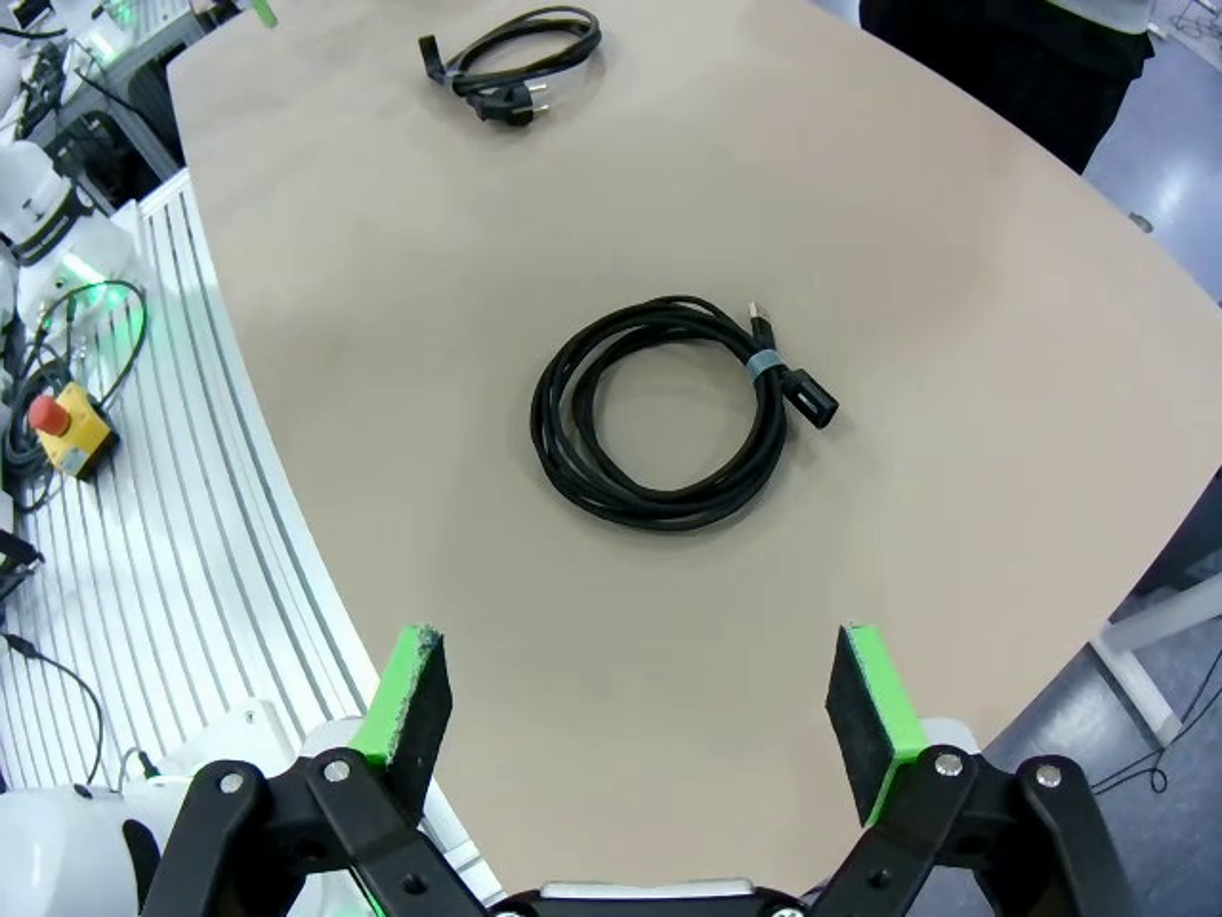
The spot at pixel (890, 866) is 24.7 cm above the tabletop.
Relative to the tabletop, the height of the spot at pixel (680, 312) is 1.8 cm.
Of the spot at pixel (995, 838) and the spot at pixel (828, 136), the spot at pixel (828, 136) is lower.
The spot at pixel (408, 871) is 25.5 cm above the tabletop.
